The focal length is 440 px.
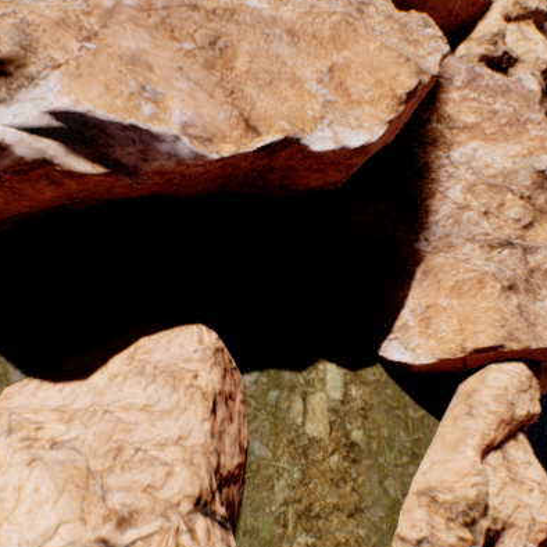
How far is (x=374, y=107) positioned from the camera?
23.2m

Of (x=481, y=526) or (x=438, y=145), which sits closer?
(x=481, y=526)

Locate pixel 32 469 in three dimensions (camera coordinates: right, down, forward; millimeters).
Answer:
(-7118, 5821, 12560)

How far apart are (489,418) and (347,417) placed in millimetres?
7506

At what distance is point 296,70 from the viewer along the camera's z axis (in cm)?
2320

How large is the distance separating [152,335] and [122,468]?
5789mm

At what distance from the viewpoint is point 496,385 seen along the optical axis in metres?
24.4

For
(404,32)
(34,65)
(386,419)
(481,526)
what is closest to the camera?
(34,65)

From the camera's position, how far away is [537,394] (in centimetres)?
2602

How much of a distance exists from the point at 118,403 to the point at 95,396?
0.85m

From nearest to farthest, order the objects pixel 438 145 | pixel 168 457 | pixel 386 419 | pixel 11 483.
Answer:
pixel 11 483 → pixel 168 457 → pixel 386 419 → pixel 438 145

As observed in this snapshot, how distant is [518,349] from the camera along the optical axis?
85.1 ft

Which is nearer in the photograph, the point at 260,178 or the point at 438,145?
the point at 260,178

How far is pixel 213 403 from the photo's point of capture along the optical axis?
54.9 feet

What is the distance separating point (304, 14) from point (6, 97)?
17.1 m

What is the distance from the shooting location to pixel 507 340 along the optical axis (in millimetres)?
25864

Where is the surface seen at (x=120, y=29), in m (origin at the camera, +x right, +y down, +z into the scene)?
(-6.15, -9.63, 18.22)

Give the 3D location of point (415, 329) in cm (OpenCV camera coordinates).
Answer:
(861, 352, 2710)

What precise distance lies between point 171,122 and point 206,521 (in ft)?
46.3

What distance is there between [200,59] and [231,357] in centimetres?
1403

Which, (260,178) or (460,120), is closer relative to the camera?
(260,178)

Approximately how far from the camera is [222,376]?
59.6ft

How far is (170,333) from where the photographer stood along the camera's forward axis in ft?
59.5
